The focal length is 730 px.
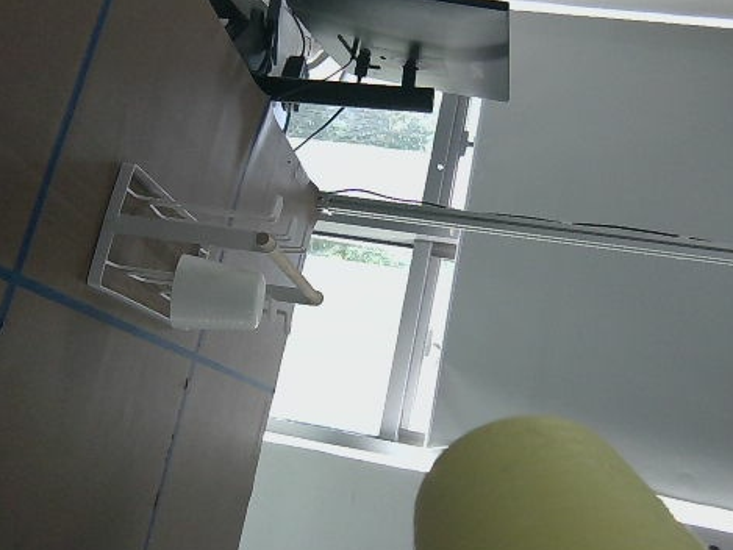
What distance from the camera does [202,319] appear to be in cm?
70.5

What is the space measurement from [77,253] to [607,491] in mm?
621

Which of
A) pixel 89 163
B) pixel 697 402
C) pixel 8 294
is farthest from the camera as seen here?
pixel 697 402

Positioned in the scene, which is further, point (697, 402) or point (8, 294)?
point (697, 402)

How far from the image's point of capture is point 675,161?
2640 mm

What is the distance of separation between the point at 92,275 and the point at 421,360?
6.938 ft

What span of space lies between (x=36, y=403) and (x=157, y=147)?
304mm

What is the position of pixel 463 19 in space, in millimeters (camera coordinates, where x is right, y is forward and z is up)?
(128, 968, 338)

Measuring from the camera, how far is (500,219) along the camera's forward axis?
1363 mm

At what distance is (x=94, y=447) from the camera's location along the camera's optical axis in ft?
2.523

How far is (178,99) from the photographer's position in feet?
2.763

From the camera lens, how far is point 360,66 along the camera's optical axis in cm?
125.2

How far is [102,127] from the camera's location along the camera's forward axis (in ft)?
2.303

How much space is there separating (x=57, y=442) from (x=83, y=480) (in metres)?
0.077

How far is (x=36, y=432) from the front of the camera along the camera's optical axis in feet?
2.193

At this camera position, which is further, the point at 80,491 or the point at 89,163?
the point at 80,491

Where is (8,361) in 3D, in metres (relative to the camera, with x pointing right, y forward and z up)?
(-0.302, 0.616, -0.073)

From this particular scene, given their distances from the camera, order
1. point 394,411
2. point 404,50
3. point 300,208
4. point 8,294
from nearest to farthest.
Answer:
point 8,294 → point 404,50 → point 300,208 → point 394,411

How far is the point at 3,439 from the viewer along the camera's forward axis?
62.6 cm

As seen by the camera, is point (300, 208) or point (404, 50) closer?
point (404, 50)

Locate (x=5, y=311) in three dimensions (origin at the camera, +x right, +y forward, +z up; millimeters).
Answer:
(-299, 605, -31)

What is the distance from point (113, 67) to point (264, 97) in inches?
15.75

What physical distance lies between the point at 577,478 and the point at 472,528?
0.093ft
